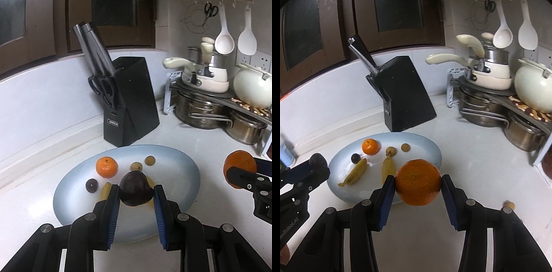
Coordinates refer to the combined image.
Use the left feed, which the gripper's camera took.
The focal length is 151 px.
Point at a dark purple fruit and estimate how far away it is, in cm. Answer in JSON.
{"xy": [136, 189], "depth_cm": 10.9}
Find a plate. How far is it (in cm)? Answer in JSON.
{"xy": [189, 178], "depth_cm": 30.7}
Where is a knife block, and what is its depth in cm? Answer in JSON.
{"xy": [129, 107], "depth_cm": 34.7}
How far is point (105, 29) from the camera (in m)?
0.35
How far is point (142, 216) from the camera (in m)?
0.25
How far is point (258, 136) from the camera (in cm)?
39.7
